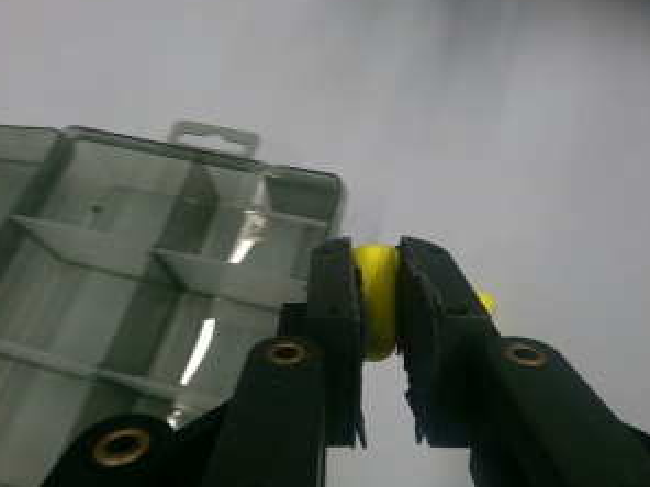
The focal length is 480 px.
- what depth is the spot at (306,347) at
- Depth: 0.073 m.
- Say how far the spot at (350,358) is from the spot at (385,34).
- Somewhere around 0.261 m.
- please estimate depth for the spot at (350,358)
- 0.080 m from the camera.
- Taking 0.13 m as the threshold, is the spot at (51,99) beyond it from the camera?
- yes
- What's the as-the-crow-flies distance from the spot at (288,321) to the spot at (306,347)?
- Just about 0.016 m.
- Looking at this photo, what's the depth of the spot at (288,321)?
- 0.088 m from the camera.
- Compute the depth of the spot at (295,134) in camera coordinates.
- Depth: 0.259 m.
